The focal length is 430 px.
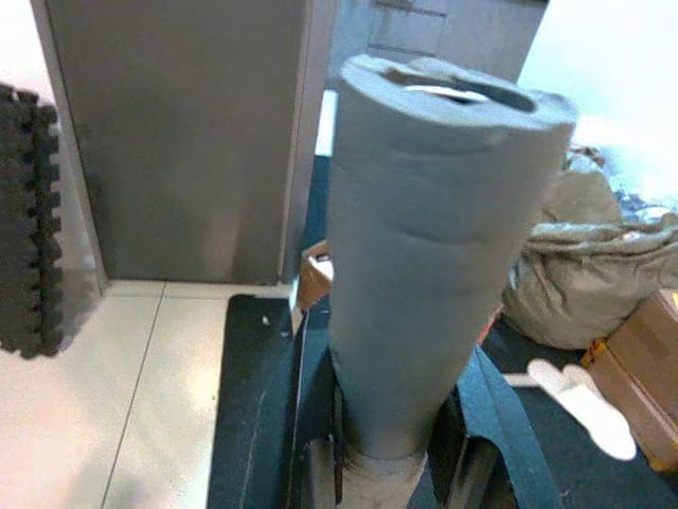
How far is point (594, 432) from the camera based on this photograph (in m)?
1.047

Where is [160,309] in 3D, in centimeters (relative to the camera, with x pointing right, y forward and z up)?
(-47.3, 115.3, -15.4)

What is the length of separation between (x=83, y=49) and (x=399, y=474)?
3.457ft

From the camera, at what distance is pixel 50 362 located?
3.238 ft

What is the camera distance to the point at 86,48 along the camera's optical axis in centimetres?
87.6

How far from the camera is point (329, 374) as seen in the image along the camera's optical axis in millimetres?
72

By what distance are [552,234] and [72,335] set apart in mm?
1207

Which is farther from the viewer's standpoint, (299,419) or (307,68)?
(307,68)

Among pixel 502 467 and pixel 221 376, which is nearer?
pixel 502 467

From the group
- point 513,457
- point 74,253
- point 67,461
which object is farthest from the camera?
point 74,253

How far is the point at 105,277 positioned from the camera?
1173 millimetres

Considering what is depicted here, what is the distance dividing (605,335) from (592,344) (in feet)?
0.139

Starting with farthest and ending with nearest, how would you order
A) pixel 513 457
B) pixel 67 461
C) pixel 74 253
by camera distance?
pixel 74 253 → pixel 67 461 → pixel 513 457

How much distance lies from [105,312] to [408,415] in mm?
1222

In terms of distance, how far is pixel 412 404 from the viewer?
67 mm

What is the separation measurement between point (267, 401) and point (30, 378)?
1.129 m

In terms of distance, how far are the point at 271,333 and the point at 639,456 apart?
0.930 meters

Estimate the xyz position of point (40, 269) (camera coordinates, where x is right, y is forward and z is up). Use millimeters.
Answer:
(-622, 906, -38)

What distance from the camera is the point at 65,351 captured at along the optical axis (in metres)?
1.014

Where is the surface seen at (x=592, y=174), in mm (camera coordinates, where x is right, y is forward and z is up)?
(678, 1139, 205)

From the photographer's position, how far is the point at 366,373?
6.5cm

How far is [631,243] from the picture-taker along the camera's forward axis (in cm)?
105.1

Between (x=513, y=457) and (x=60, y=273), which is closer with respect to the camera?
(x=513, y=457)
